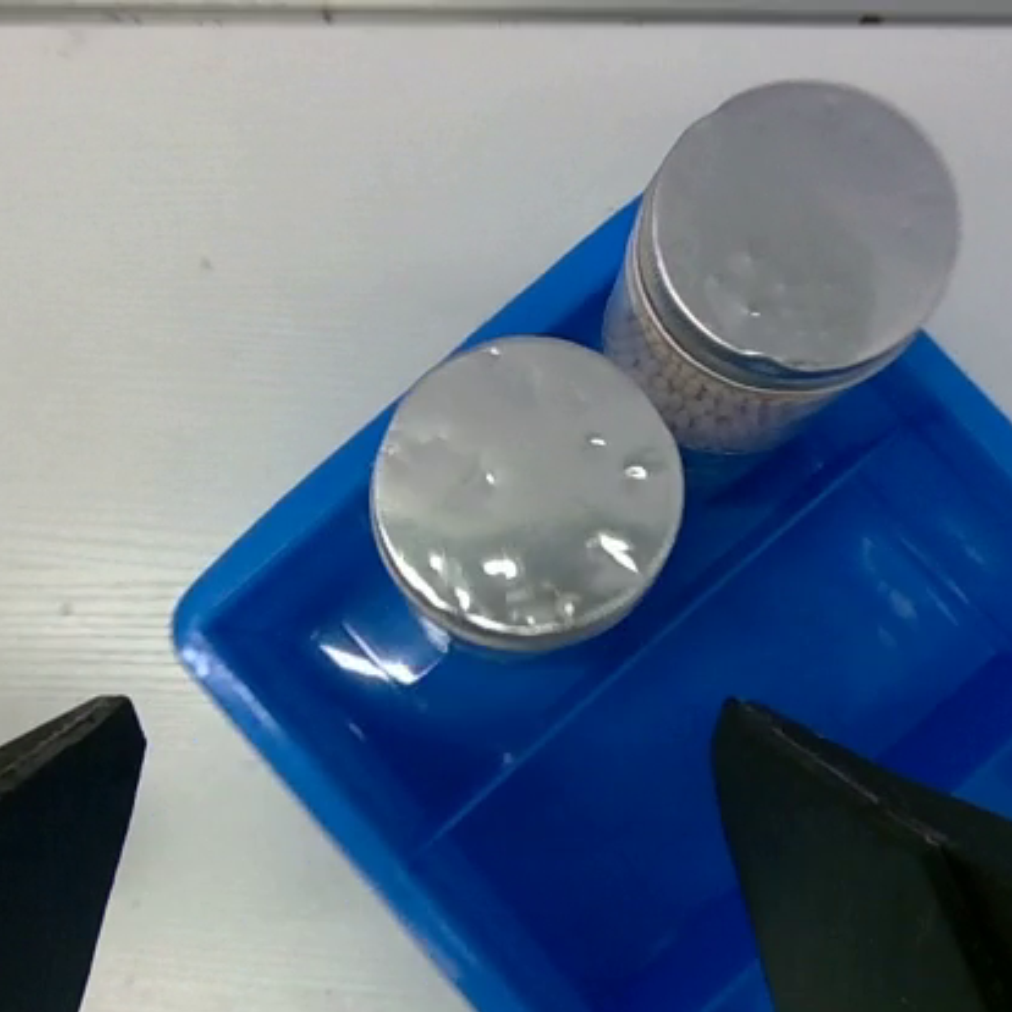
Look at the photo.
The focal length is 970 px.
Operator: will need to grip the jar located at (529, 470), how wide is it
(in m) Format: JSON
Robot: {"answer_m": 0.056}
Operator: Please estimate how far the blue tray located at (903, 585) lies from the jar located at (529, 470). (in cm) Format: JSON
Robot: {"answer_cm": 19.7}
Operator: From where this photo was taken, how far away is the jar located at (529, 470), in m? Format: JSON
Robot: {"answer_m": 0.176}
